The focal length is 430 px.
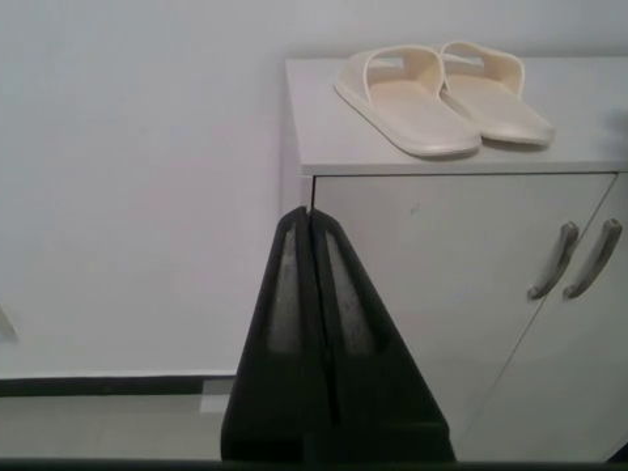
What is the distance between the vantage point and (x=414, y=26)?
57.7cm

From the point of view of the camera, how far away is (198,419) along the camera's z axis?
93.8 cm

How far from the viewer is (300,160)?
34.0cm

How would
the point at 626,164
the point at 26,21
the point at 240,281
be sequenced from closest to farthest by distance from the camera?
the point at 626,164
the point at 26,21
the point at 240,281

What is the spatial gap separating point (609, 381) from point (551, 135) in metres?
0.415

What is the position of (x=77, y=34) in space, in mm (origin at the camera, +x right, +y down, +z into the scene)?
(-297, -253, 507)

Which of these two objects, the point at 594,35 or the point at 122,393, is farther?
the point at 122,393

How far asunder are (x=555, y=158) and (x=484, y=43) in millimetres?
300

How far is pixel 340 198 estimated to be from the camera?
1.159ft

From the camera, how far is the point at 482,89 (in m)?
0.443

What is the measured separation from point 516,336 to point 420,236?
218mm

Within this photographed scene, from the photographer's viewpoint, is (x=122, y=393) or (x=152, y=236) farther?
(x=122, y=393)

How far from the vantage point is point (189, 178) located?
0.644m

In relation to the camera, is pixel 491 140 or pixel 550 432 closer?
pixel 491 140

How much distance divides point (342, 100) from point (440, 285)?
0.214m

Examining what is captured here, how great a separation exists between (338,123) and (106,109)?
36.0 cm

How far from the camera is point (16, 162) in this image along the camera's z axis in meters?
0.589

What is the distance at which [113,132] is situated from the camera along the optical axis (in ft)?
1.920

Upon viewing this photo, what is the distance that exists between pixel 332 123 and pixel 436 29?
29.1cm

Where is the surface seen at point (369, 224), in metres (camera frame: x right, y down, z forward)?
(0.046, -0.010, 0.375)

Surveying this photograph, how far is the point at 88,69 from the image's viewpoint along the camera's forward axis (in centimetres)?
53.2

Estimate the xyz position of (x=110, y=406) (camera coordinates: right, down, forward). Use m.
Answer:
(-0.469, 0.393, 0.927)

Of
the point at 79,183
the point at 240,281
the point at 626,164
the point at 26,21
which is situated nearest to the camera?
the point at 626,164
